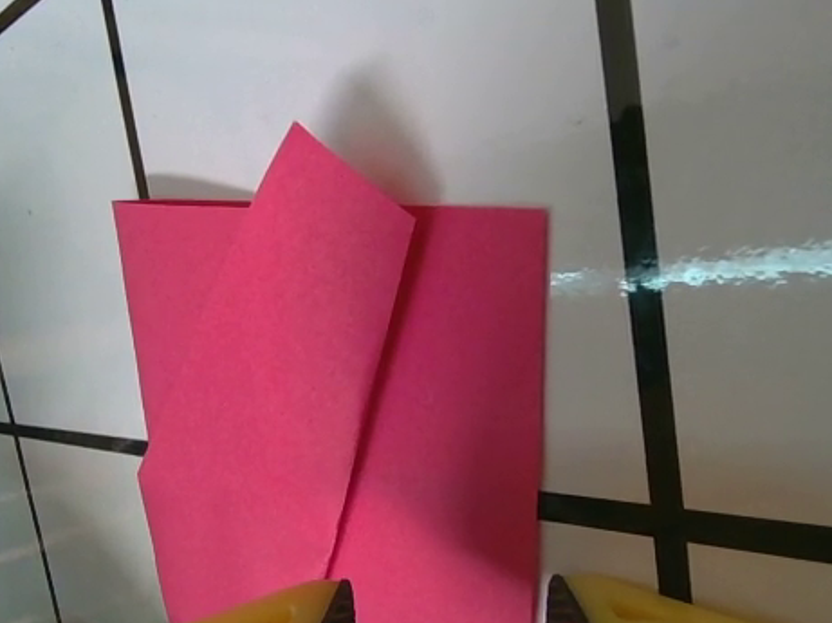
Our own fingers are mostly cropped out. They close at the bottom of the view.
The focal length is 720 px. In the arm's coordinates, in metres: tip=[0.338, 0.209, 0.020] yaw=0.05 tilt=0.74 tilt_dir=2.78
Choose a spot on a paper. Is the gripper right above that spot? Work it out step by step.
Paper: pixel (439, 524)
Spot straight below the gripper: (493, 585)
Gap right in the picture ≈ -0.009 m
Gap up in the picture ≈ 0.006 m
Picture right, in the arm's axes = (cos(yaw), sin(yaw)) = (cos(0.05), sin(0.05)) = (0.999, 0.050)
Picture up, in the arm's axes = (-sin(yaw), cos(yaw)) = (-0.050, 0.999)
Move = gap right * picture right + gap up * picture up = -0.009 * (0.999, 0.050) + 0.006 * (-0.050, 0.999) = (-0.009, 0.006) m
Target = tip + move = (0.338, 0.209) + (-0.009, 0.006) = (0.329, 0.215) m
Distance to move = sqrt((-0.009)^2 + 0.006^2) = 0.011 m
Lined up (within 0.02 m)? 0.011 < 0.02, so yes
